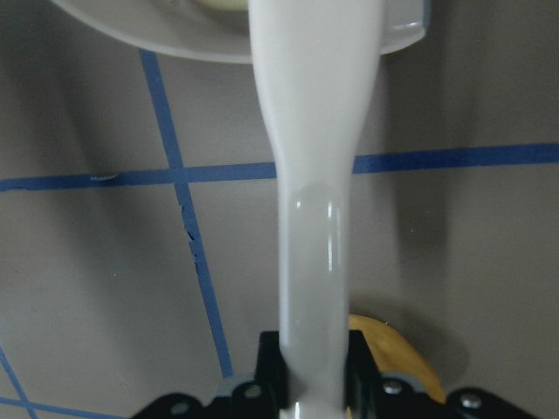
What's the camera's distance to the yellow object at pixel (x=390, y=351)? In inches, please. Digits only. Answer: 9.1
